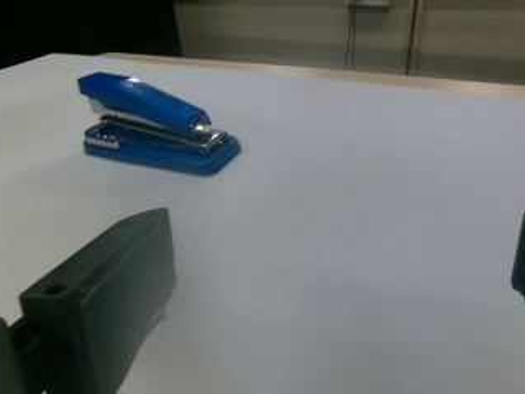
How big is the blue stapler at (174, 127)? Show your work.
Real size: about 12.2 cm
Edges: (97, 113), (235, 138)
Size in the image = sqrt((235 - 97)^2 + (138 - 113)^2) = 140 px
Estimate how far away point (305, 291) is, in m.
0.177
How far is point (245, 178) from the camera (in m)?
0.261
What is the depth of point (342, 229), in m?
0.212
